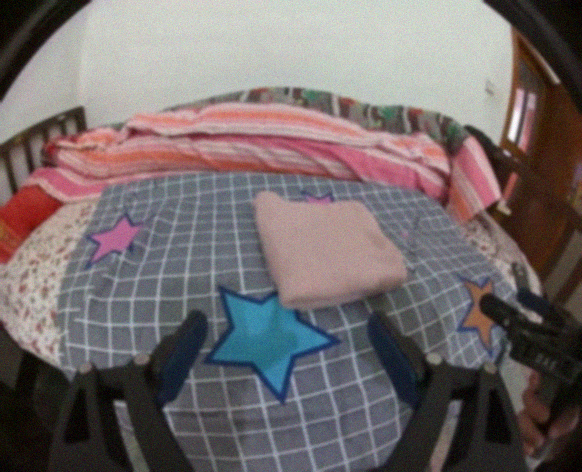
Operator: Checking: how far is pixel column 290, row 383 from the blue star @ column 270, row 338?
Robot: about 64 mm
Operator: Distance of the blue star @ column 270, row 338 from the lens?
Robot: about 265 mm
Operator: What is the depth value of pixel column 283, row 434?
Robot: about 202 mm
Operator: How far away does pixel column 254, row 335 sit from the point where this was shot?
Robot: about 265 mm
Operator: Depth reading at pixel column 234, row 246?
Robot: about 378 mm
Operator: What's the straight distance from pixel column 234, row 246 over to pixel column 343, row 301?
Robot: about 203 mm
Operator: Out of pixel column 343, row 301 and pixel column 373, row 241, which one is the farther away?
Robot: pixel column 373, row 241
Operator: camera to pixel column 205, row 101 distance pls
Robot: about 590 mm
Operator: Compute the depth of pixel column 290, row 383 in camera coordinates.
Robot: about 240 mm
